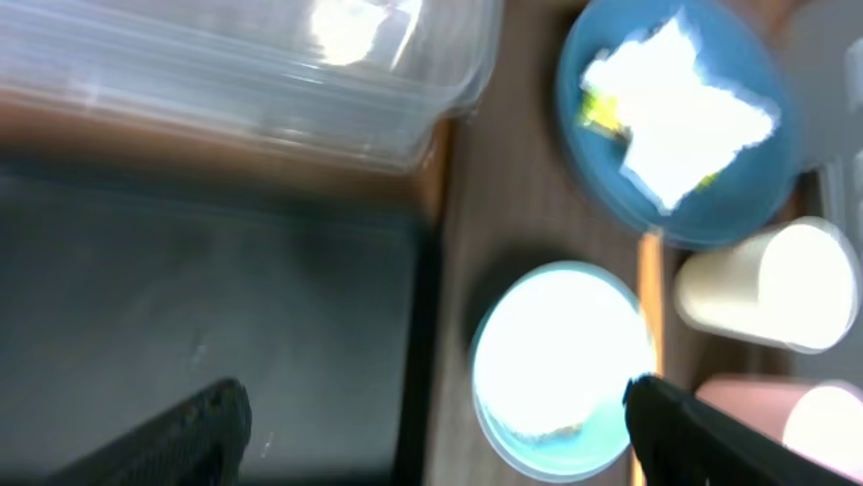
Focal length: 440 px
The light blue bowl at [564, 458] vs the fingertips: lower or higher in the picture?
lower
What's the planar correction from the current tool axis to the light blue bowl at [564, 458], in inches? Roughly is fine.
3 right, then 7 down
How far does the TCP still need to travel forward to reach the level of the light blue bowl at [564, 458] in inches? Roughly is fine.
5
